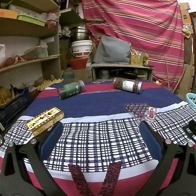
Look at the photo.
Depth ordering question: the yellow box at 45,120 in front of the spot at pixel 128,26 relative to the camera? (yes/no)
Yes.
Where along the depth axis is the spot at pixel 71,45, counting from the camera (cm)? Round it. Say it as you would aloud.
One hundred eleven centimetres.
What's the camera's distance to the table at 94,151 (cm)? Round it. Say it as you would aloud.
Seventeen centimetres.
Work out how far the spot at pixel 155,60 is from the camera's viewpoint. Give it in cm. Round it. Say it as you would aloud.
One hundred twenty-seven centimetres.
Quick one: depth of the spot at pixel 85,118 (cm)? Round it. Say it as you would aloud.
Twenty-seven centimetres.
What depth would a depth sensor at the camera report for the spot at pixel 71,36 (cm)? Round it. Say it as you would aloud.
One hundred five centimetres.
